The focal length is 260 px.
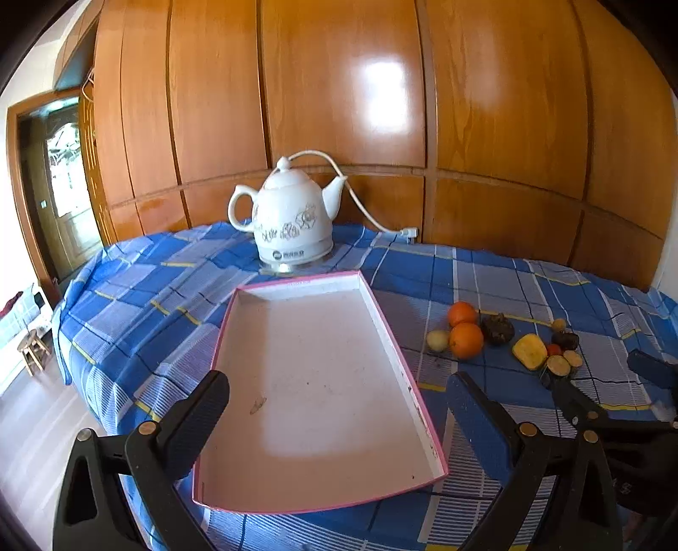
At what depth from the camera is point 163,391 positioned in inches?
8.91

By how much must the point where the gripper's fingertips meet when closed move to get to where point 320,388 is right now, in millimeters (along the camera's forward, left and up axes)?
(117, 16, -58)

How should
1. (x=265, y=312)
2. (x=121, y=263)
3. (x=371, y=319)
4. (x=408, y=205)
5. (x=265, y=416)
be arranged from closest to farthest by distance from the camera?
(x=265, y=416) → (x=371, y=319) → (x=265, y=312) → (x=408, y=205) → (x=121, y=263)

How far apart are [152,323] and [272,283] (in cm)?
21.8

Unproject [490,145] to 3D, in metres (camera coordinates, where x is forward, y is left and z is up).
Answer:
(0.395, -0.310, 0.305)

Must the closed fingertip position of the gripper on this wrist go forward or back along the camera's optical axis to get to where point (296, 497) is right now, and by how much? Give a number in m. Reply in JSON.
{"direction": "forward", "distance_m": 0.025}

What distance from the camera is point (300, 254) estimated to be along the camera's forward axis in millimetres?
454

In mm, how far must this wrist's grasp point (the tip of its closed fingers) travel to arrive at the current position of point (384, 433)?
118

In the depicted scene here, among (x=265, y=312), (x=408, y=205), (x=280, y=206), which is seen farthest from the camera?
(x=408, y=205)

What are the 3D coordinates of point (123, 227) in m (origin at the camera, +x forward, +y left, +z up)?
(0.961, 1.092, 0.350)

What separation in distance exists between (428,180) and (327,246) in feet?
0.86

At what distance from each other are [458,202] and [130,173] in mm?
1207

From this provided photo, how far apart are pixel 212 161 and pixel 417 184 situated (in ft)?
1.87

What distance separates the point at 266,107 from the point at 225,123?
0.14m

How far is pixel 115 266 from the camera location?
0.59m

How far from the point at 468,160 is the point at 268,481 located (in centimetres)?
59.9

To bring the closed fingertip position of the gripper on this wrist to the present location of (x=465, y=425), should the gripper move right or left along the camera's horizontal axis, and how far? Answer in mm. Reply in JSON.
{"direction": "right", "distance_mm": 49}

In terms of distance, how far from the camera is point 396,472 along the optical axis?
0.17m

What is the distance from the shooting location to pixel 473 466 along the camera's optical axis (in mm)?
164

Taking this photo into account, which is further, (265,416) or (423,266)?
(423,266)

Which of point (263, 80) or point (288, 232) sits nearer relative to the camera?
point (288, 232)

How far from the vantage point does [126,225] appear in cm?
94.5

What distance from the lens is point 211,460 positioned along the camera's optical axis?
0.18 meters

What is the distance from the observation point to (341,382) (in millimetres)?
253

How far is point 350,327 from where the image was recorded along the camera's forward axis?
0.32 metres

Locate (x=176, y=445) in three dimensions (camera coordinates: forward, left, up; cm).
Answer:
(5.9, 5.0, -4.6)

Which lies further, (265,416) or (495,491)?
(265,416)
